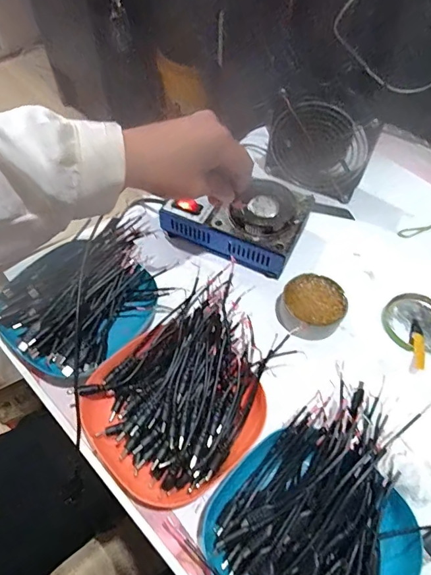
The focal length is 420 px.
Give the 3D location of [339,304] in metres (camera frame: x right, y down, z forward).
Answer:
(0.122, 0.017, 0.416)

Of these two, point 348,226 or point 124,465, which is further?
point 348,226

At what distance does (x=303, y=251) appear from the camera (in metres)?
0.484

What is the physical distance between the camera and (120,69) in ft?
3.385

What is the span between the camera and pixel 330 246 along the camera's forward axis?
49.2 centimetres

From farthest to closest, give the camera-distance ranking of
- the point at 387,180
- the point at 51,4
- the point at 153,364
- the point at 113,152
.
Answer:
the point at 51,4 → the point at 387,180 → the point at 153,364 → the point at 113,152

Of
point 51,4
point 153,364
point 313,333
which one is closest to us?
point 153,364

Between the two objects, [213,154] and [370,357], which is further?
[370,357]

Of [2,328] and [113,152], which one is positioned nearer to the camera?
[113,152]

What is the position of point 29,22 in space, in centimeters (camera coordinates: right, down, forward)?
(-73.2, -104.1, 165.1)

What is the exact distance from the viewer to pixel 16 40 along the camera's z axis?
1.669 meters

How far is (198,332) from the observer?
1.208ft

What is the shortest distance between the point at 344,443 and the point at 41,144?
31.5 centimetres

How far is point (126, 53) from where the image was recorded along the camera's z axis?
3.269 feet

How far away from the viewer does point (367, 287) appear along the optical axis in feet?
1.524

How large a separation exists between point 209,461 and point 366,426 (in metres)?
0.126

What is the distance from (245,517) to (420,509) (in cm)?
14.2

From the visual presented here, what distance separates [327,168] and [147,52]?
0.666 m

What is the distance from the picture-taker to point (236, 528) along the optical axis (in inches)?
12.00

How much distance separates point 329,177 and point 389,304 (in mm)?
181

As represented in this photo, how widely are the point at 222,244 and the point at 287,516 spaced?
0.270 meters

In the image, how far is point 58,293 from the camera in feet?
1.327

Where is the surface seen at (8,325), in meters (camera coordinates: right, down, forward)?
(-0.193, 0.036, 0.385)
